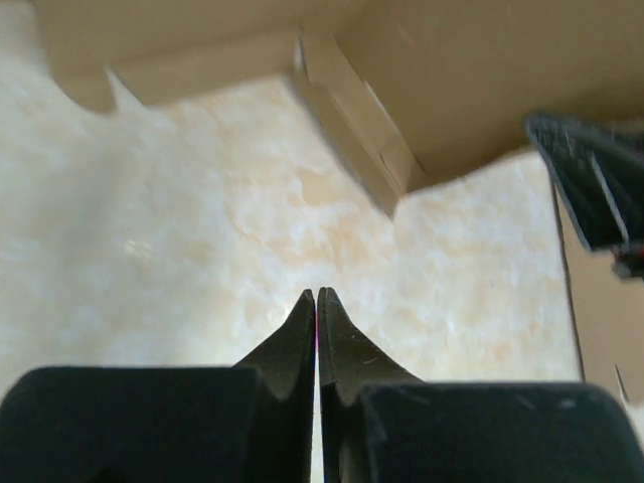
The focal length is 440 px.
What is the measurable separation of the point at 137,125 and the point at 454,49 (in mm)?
194

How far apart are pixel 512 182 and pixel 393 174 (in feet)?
0.458

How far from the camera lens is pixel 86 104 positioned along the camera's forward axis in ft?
0.816

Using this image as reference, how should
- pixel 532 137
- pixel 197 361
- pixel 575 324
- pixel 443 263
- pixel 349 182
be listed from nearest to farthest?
1. pixel 532 137
2. pixel 197 361
3. pixel 349 182
4. pixel 443 263
5. pixel 575 324

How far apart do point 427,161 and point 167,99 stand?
0.193 meters

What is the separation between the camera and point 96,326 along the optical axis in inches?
9.85

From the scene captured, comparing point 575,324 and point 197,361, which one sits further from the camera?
point 575,324

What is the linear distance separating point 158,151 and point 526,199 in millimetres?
334

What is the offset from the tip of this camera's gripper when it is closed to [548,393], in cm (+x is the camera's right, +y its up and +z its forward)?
(1.8, 0.8, -11.6)

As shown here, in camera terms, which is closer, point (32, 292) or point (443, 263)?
point (32, 292)

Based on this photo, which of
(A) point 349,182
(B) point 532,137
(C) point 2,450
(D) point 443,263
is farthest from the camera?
(D) point 443,263

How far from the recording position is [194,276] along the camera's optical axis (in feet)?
0.905

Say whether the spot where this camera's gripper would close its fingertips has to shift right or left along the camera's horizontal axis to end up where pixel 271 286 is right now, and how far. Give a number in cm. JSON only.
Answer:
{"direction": "left", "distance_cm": 3.4}

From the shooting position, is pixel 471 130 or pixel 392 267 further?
pixel 392 267

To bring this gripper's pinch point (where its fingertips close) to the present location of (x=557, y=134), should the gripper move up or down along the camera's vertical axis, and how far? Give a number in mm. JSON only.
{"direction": "up", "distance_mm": 73}

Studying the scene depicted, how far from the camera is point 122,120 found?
25.7cm

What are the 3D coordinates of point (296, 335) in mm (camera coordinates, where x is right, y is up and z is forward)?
(-6, -22, 101)

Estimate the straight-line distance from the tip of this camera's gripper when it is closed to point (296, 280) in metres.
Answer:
0.160

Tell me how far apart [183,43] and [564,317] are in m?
0.423

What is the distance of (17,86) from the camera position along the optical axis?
234 mm

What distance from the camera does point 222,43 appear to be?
10.91 inches

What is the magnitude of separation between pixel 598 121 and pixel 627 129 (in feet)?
0.068

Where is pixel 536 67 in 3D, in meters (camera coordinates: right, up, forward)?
(0.112, 0.091, 0.226)

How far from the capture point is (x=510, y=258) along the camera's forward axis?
1.330 feet

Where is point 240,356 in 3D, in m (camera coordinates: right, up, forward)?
(-0.054, -0.077, 0.289)

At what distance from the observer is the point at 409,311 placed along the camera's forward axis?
0.352m

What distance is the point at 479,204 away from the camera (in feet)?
1.274
